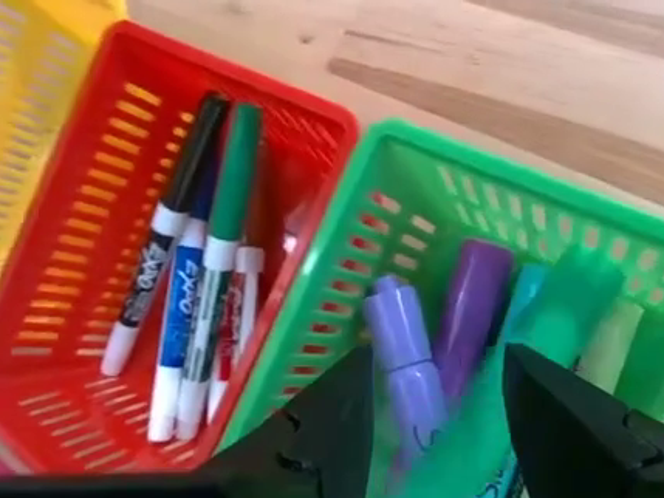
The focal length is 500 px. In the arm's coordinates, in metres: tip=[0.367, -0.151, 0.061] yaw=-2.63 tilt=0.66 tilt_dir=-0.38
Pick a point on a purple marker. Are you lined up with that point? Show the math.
Purple marker: at (482, 272)
Going straight down, the gripper lands at: (491, 359)
Offset right in the picture ≈ -0.002 m
Offset up in the picture ≈ 0.025 m
Picture right, in the arm's axes = (cos(yaw), sin(yaw)) = (cos(-2.63), sin(-2.63)) = (-0.872, -0.490)
Picture up, in the arm's axes = (-sin(yaw), cos(yaw)) = (0.490, -0.872)
Move = offset right · picture right + offset up · picture up = -0.002 · (-0.872, -0.490) + 0.025 · (0.490, -0.872) = (0.014, -0.021) m
Goal = tip + move = (0.367, -0.151) + (0.014, -0.021) = (0.381, -0.172) m
Length of the move = √(0.014² + (-0.021)²) = 0.025 m
Lined up (within 0.02 m)? 0.025 ≥ 0.02, so no
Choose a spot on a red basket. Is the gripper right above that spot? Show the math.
Red basket: at (65, 415)
Going straight down, the gripper lands at: (491, 359)
Offset right in the picture ≈ -0.164 m
Offset up in the picture ≈ -0.024 m
Picture right, in the arm's axes = (cos(yaw), sin(yaw)) = (cos(-2.63), sin(-2.63)) = (-0.872, -0.490)
Picture up, in the arm's axes = (-sin(yaw), cos(yaw)) = (0.490, -0.872)
Move = offset right · picture right + offset up · picture up = -0.164 · (-0.872, -0.490) + (-0.024) · (0.490, -0.872) = (0.131, 0.101) m
Goal = tip + move = (0.367, -0.151) + (0.131, 0.101) = (0.498, -0.050) m
Length of the move = √(0.131² + 0.101²) = 0.165 m
Lined up (within 0.02 m)? 0.165 ≥ 0.02, so no
